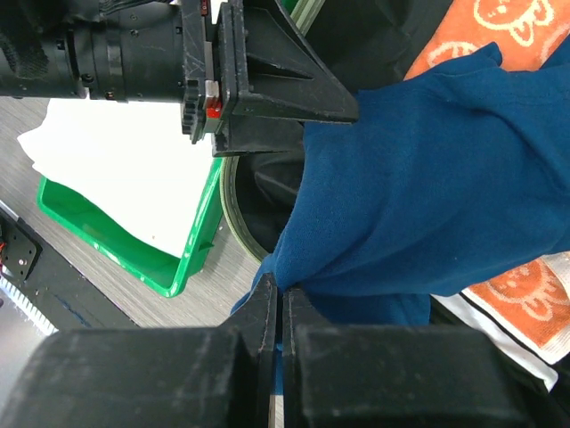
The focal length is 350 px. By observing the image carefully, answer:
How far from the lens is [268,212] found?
0.333 m

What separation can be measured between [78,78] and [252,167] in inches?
7.02

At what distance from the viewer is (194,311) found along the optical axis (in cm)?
46.5

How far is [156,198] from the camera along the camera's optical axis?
15.81 inches

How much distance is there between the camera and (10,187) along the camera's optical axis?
1.851ft

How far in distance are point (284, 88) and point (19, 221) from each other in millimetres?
588

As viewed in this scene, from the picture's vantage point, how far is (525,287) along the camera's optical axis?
0.288 m

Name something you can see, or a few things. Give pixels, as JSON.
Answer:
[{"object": "blue cloth", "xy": [427, 197]}]

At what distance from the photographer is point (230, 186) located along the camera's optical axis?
0.990 ft

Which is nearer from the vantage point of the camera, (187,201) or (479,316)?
(479,316)

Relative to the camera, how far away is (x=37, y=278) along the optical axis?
560 millimetres

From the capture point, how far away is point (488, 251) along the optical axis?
22.3 centimetres

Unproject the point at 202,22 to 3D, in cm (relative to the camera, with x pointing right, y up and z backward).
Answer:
(-4.2, 9.5, -17.2)

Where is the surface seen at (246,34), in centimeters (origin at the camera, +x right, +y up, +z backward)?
(-1.9, 8.7, -16.7)

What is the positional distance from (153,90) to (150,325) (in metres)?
0.379

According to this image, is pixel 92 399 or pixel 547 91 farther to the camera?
pixel 547 91

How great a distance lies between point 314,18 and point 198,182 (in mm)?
196
